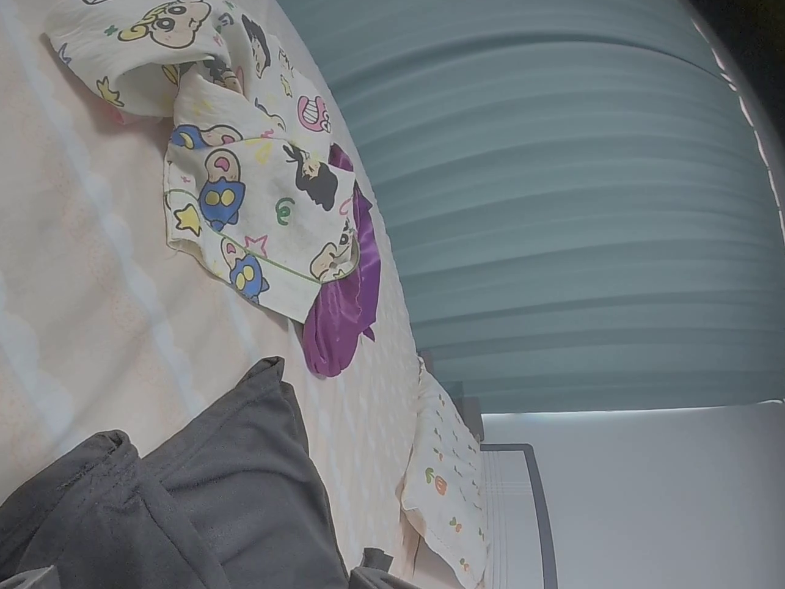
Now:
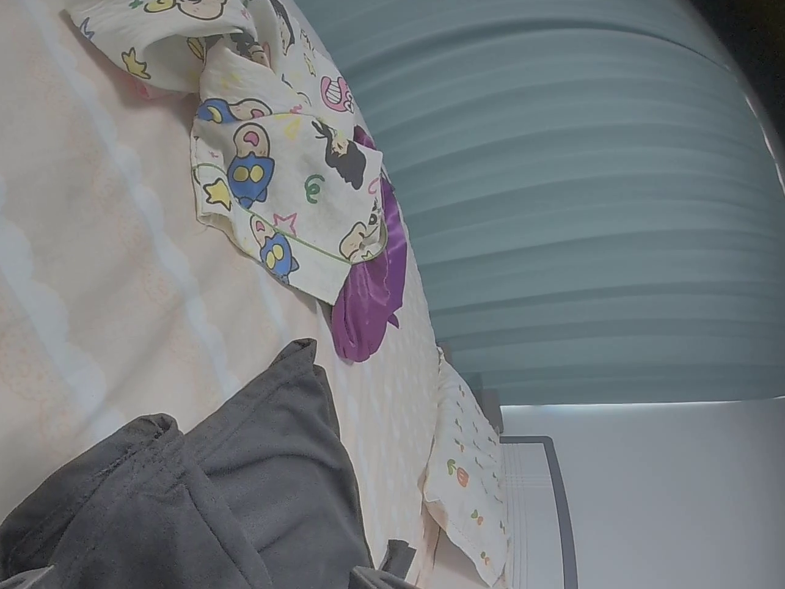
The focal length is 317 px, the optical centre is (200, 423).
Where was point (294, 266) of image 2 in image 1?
[265, 286]
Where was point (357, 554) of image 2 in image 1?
[329, 563]
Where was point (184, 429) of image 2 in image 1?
[143, 445]
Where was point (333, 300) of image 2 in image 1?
[303, 319]
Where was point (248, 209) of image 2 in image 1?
[220, 232]
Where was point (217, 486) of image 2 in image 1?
[178, 500]
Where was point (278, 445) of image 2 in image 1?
[243, 461]
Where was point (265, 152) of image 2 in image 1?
[235, 177]
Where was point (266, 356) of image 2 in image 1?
[233, 375]
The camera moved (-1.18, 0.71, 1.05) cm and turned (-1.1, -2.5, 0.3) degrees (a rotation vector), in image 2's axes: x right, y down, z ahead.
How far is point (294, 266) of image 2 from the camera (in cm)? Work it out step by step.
In image 1: (265, 286)
Lens distortion: too large to triangulate
Estimated depth ≈ 22.5 cm
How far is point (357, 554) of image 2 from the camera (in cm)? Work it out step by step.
In image 1: (329, 563)
Lens distortion: too large to triangulate
Estimated depth ≈ 29.9 cm
